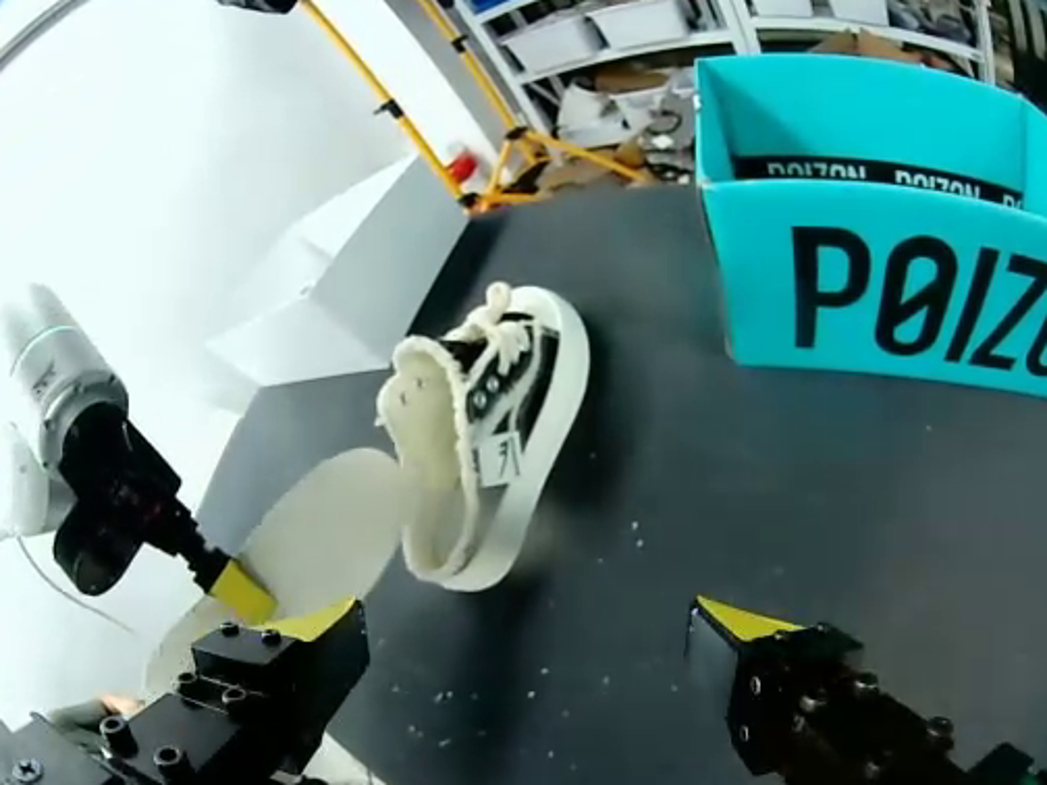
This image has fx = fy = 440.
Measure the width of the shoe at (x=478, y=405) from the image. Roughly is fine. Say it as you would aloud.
One hundred thirty-six millimetres
